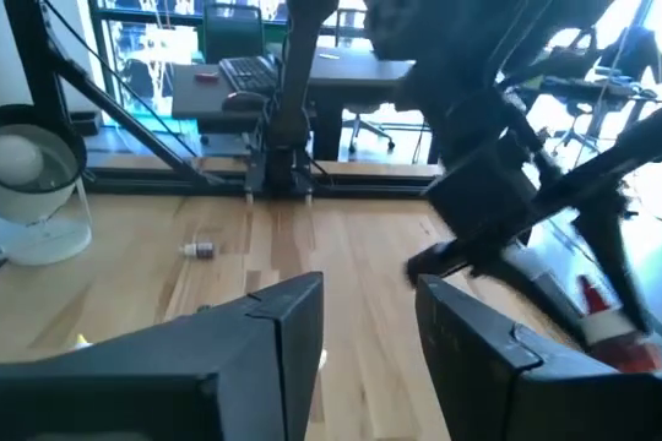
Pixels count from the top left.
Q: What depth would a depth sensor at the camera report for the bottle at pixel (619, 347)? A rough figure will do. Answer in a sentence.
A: The distance from the camera to the bottle at pixel (619, 347) is 22 cm.
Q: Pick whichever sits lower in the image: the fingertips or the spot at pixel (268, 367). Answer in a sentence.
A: The spot at pixel (268, 367) is lower in the image.
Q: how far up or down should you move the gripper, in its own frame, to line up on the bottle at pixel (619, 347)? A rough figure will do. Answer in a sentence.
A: For the arm to point straight at the bottle at pixel (619, 347), its up/down shift in the gripper's own frame is 9 cm down.
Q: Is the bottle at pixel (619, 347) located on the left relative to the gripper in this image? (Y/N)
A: N
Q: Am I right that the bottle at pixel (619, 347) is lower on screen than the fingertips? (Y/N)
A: Y.
